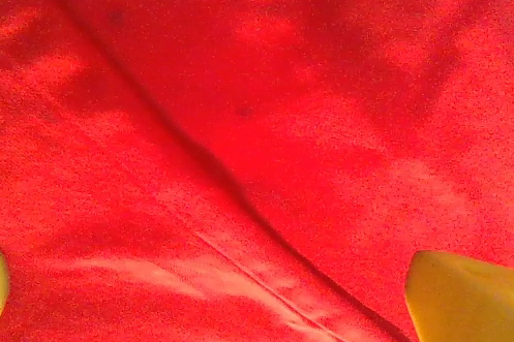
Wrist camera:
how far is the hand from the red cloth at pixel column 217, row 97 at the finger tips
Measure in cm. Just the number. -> 4.0
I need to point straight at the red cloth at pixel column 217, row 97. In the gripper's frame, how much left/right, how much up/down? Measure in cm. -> 0.3 right; 3.4 up
